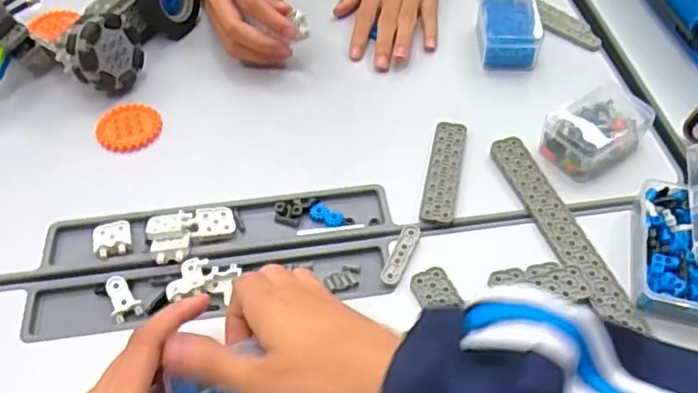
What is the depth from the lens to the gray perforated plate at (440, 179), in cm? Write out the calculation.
Edge pixels: (451, 122), (435, 223)
Real size across the line of sight ≈ 7.8 cm
Apparent size = √((451 - 435)² + (223 - 122)²) = 102 px
Focal length ≈ 630 px
Distance from the camera = focal length · real size / apparent size = 630 · 7.8 / 102 = 48.2 cm
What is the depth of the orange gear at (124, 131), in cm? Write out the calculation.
Edge pixels: (95, 127), (162, 127)
Real size across the line of sight ≈ 5.5 cm
Apparent size = 162 - 95 = 67 px
Distance from the camera = focal length · real size / apparent size = 630 · 5.5 / 67 = 51.7 cm
